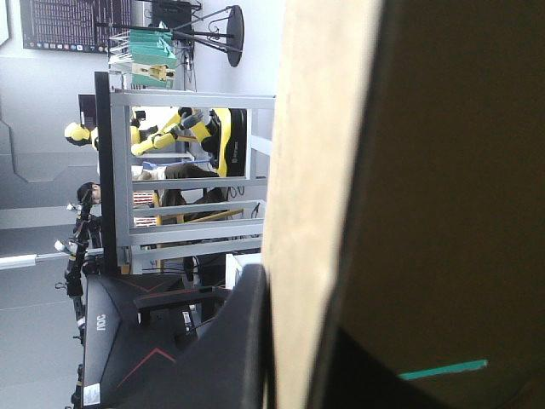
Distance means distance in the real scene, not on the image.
(1) Distance from the spot at pixel [212, 262] to the spot at pixel [169, 288]?
Solution: 0.35 meters.
(2) Which is the more faraway one, the spot at pixel [110, 339] or the spot at pixel [212, 262]?
Solution: The spot at pixel [212, 262].
(3) What's the camera's distance to the spot at pixel [26, 186]?
Solution: 4.79 meters.
(4) Depth to the spot at pixel [100, 285], please.
Solution: 1.73 meters.
(5) Camera-to-spot at pixel [123, 164] range?
Solution: 1.68 meters.
(6) The spot at pixel [100, 285] to the spot at pixel [26, 186], how far?
Solution: 3.70 meters.
(7) Less than 0.8 meters between the lens and the spot at pixel [169, 288]? True or false?
Solution: False.
(8) Estimate the real-world distance between the spot at pixel [110, 339] and the spot at pixel [123, 164].
Solution: 0.65 meters.
